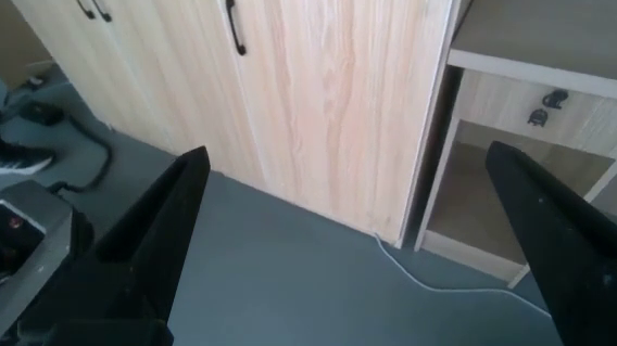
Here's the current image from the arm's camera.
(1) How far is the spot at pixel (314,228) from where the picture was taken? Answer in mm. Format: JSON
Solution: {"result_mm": 1067}
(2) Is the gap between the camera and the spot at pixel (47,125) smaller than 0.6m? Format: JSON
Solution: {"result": false}
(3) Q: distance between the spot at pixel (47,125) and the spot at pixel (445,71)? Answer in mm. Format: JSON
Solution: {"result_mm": 1448}
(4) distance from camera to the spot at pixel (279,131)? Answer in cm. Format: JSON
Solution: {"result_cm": 85.1}
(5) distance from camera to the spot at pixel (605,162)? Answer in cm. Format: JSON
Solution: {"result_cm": 60.5}
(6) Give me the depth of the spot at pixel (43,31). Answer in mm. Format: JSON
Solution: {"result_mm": 1022}
